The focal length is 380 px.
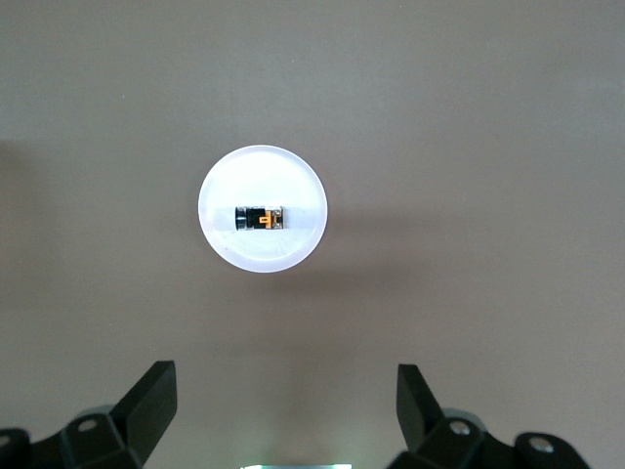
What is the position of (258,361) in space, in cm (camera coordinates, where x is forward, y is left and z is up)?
(61.6, 9.3, -20.4)

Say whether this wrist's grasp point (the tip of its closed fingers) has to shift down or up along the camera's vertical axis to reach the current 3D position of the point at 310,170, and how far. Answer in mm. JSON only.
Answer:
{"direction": "up", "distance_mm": 152}

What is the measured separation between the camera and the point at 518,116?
20.99 inches

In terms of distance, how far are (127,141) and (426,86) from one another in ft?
1.408

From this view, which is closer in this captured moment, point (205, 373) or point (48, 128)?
point (48, 128)

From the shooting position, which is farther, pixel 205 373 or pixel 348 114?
pixel 205 373

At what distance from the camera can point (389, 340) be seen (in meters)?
0.610

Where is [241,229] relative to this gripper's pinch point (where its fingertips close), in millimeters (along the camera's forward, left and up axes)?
(370, 92, 69)

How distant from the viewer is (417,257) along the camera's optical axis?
579 millimetres

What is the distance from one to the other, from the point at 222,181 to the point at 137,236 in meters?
0.158

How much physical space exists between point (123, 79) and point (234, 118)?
0.161 meters

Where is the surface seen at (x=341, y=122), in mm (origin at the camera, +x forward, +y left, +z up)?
(533, -37, 160)

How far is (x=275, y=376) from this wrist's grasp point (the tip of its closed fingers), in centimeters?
49.4

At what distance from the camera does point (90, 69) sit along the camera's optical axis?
515mm

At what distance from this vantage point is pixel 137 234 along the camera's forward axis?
567 millimetres

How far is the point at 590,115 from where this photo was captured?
1.751 feet

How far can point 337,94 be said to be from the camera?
1.721 feet

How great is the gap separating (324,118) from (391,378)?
42.8 centimetres

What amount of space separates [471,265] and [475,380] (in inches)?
8.01

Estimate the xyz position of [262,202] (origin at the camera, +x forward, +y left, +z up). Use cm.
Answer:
(55.7, 7.8, 4.9)

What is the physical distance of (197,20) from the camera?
19.75 inches

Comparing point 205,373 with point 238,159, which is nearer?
point 238,159

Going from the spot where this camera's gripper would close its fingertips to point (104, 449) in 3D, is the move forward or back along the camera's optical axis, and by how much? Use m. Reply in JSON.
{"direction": "back", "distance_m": 0.067}

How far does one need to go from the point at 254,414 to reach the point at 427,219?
1.419 ft

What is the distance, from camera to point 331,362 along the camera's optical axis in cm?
61.8
